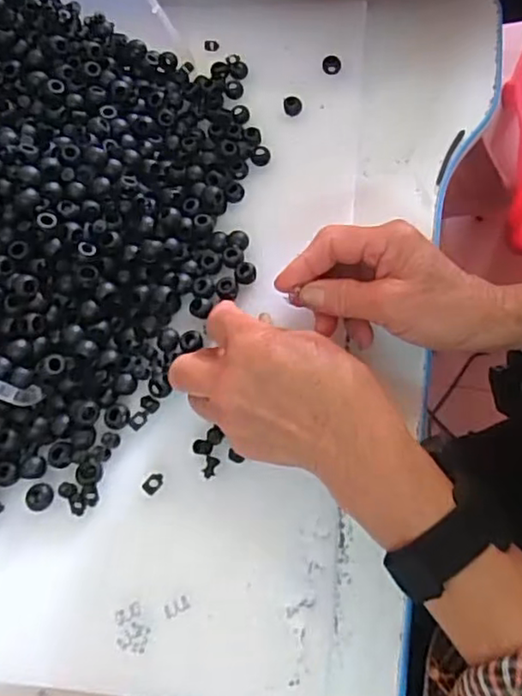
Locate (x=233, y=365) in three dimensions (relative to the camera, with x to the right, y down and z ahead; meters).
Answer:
(-0.013, 0.004, 0.340)

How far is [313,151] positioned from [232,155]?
0.209ft

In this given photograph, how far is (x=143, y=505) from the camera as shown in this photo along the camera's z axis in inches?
16.18

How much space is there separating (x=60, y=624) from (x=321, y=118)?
1.238 ft

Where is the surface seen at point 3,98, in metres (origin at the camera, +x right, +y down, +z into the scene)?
(-0.189, -0.189, 0.450)

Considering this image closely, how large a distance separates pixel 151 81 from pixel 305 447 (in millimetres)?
317

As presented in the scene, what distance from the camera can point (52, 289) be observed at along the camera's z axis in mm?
427

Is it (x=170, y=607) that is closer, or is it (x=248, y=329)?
(x=248, y=329)

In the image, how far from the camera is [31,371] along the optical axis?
0.419 m

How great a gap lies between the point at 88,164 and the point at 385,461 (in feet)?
0.917

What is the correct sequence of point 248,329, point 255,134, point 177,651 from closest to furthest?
point 248,329, point 177,651, point 255,134

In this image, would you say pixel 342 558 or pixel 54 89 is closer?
pixel 342 558

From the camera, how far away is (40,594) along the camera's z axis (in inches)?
16.22

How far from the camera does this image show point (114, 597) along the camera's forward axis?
0.400m

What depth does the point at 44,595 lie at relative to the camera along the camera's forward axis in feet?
1.349

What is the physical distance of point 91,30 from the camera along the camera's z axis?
45.9 centimetres

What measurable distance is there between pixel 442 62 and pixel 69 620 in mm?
471

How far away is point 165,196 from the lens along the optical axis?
43.8 centimetres

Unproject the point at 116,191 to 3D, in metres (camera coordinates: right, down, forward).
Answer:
(-0.100, -0.114, 0.431)

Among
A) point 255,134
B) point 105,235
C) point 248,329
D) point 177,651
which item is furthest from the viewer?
point 255,134

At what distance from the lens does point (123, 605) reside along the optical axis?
0.398m

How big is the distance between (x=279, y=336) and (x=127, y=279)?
0.146 metres
